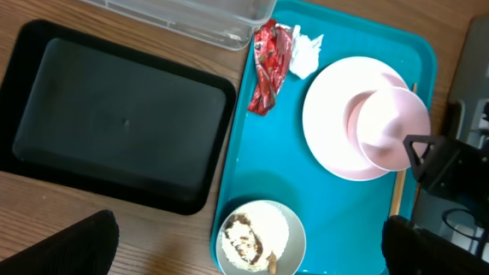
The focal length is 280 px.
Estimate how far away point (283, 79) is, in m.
0.40
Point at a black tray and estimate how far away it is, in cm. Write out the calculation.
Location: (108, 119)
Edges: (86, 190), (131, 50)
Apparent size = sqrt((131 - 86)**2 + (190 - 50)**2) = 147 px
Actual size ~ 19.8 cm
Depth = focal length * actual size / apparent size = 280 * 19.8 / 147 = 37.7 cm
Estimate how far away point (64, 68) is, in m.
0.37
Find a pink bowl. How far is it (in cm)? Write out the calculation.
Location: (393, 115)
Edges: (369, 160), (412, 93)
Apparent size = sqrt((412 - 369)**2 + (160 - 93)**2) = 80 px
Actual size ~ 11.5 cm
Depth = focal length * actual size / apparent size = 280 * 11.5 / 80 = 40.2 cm
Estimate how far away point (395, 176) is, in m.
0.45
